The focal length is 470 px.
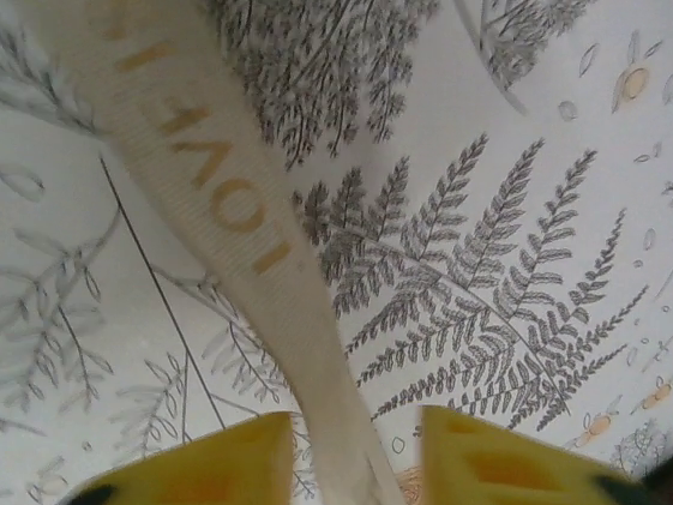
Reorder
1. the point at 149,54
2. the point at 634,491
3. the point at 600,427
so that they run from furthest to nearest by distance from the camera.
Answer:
the point at 600,427, the point at 149,54, the point at 634,491

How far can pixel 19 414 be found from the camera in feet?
0.339

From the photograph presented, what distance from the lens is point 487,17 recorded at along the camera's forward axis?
0.322ft

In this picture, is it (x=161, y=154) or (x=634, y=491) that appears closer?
(x=634, y=491)

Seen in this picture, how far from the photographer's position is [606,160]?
0.130m

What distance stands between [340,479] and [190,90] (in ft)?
0.417

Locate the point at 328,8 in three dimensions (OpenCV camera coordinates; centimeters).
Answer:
(-0.2, -4.5, 8.6)

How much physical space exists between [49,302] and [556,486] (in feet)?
0.314

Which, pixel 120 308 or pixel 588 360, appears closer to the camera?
pixel 120 308

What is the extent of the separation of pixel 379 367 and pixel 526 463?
6.9 cm

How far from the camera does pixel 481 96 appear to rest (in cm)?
10.6

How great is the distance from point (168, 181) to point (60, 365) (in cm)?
4.8

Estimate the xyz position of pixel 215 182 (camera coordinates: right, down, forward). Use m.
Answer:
(-0.024, -0.014, 0.093)

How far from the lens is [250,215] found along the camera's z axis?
99mm

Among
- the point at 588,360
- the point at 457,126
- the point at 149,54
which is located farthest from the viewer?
the point at 588,360

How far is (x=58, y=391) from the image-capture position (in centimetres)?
10.4

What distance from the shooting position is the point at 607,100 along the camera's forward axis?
4.72 inches

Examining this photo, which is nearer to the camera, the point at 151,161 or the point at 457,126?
the point at 151,161

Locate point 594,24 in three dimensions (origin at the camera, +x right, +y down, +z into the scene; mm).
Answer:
(60, -53, 108)

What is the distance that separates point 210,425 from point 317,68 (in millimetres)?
94

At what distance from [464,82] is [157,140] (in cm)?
6.6

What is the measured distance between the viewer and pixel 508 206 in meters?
0.125

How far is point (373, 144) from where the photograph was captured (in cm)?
10.3
